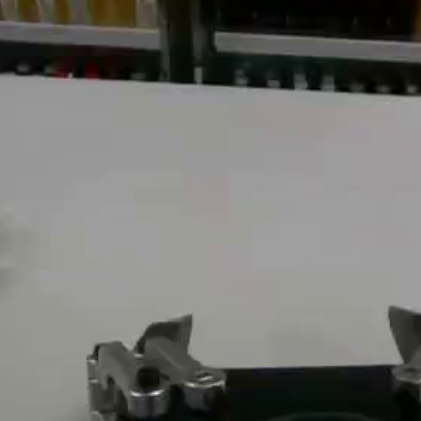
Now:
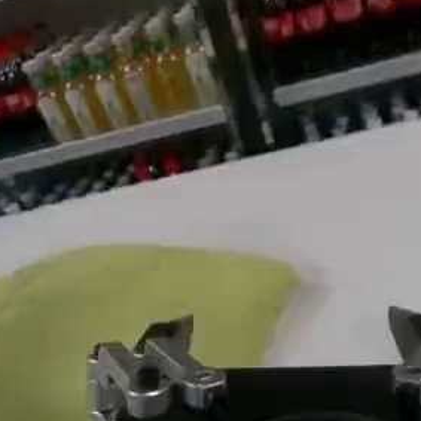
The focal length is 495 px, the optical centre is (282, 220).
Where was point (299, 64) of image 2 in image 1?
[246, 15]
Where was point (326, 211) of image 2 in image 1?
[228, 150]
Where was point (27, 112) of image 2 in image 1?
out of view
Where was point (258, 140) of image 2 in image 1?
[186, 77]
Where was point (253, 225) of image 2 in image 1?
[157, 144]
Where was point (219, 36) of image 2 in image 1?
out of view
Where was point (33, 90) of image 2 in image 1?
out of view
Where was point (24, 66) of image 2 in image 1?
out of view
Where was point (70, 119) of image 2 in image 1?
out of view
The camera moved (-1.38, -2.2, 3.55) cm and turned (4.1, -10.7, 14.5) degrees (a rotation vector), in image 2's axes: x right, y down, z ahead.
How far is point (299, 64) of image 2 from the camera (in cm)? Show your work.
In image 1: (246, 15)
Lens distortion: small
With the camera's turn undone = (246, 15) rotated by (-4.1, 10.7, -14.5) degrees = (293, 60)
Shift in x = 293 - 299 = -6 px, too small to triangulate
Estimated depth ≈ 106.0 cm
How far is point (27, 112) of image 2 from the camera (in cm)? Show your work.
In image 1: out of view, so can't triangulate
Estimated depth ≈ 113.1 cm
